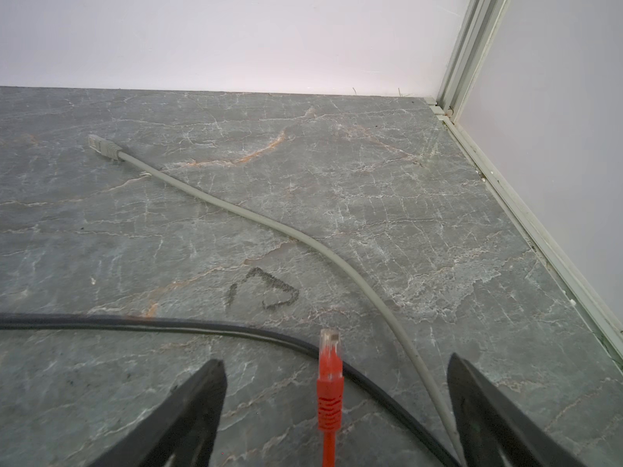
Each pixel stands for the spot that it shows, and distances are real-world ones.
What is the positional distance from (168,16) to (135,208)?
253mm

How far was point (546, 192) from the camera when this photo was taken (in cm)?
24.3

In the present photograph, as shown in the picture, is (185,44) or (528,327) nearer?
(528,327)

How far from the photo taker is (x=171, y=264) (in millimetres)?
205

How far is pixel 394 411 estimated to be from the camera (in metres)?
0.14

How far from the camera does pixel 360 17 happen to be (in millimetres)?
343

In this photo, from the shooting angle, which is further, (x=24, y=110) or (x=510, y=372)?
(x=24, y=110)

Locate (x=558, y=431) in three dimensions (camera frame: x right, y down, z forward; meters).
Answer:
(0.141, 0.106, 0.139)

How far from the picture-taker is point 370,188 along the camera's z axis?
0.846ft

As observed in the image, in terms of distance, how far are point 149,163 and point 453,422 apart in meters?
0.32

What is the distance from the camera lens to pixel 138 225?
226mm

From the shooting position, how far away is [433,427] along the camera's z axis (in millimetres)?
141

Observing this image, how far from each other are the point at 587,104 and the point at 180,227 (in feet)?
1.23

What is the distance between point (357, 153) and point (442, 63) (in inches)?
9.60

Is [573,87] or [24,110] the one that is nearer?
[573,87]

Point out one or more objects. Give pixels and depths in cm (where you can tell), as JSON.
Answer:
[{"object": "black cable", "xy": [120, 321]}, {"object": "grey cable", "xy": [242, 210]}, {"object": "red plug", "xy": [329, 384], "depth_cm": 13.2}, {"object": "side rail", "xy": [561, 263], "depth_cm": 21.2}]

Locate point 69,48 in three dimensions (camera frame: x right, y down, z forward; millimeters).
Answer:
(-302, -218, 353)

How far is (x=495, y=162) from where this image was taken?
0.30 metres
